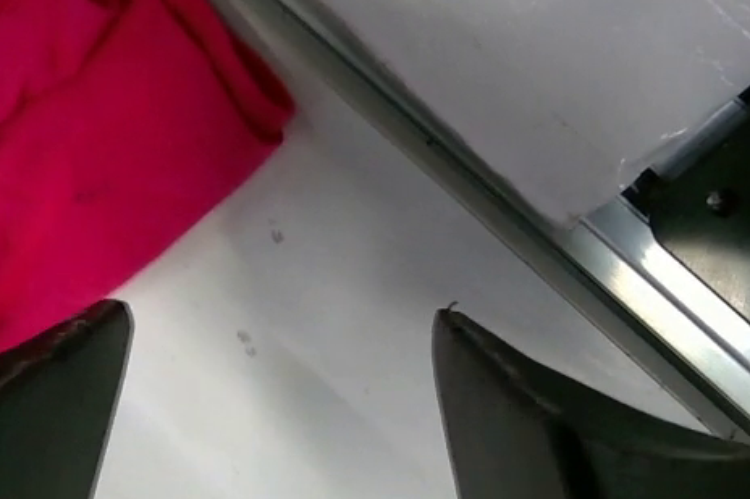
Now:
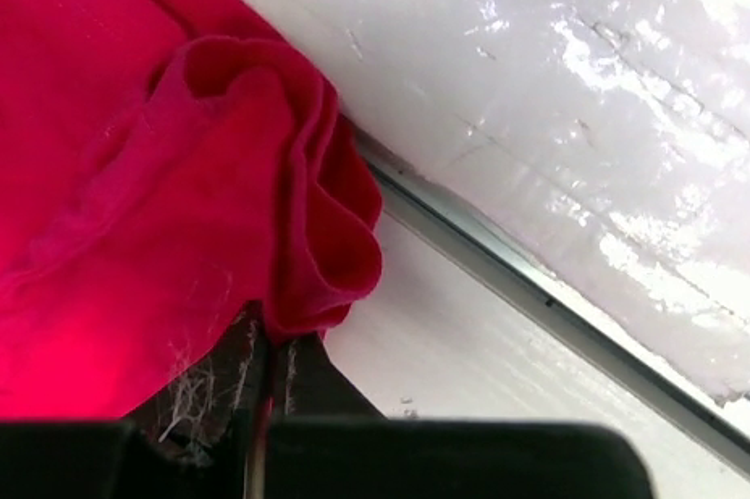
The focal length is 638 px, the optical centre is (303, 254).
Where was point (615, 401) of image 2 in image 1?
[458, 222]
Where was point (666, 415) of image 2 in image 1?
[506, 240]
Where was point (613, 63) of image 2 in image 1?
out of view
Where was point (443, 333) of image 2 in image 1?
[302, 144]
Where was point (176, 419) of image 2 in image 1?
on the gripper
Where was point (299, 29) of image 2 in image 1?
out of view
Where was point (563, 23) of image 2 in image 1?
out of view
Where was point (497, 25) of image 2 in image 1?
out of view
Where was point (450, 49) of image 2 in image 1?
out of view
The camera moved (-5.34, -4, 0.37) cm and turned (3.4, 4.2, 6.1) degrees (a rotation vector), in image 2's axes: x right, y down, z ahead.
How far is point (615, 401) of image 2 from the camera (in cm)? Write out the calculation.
Same point in image 1: (458, 222)
Lens distortion: small
Without the rotation = (458, 222) rotated by (-3.4, -4.2, -6.1) degrees = (407, 246)
Disparity in x = 407 - 615 = -208 px
Pixels from centre = 407 - 303 = 104 px
Depth = (focal length * move right - pixels from centre * move ahead) / disparity = (638 * (-5.34) - 104 * 0.37) / (-208) = (-3406.92 - 38.48) / (-208) = -3445.4 / (-208) = 16.6 cm
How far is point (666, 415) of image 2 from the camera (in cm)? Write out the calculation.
Same point in image 1: (506, 240)
Lens distortion: small
Without the rotation = (506, 240) rotated by (-3.4, -4.2, -6.1) degrees = (455, 259)
Disparity in x = 455 - 666 = -211 px
Pixels from centre = 455 - 303 = 152 px
Depth = (focal length * move right - pixels from centre * move ahead) / disparity = (638 * (-5.34) - 152 * 0.37) / (-211) = (-3406.92 - 56.24) / (-211) = -3463.16 / (-211) = 16.4 cm
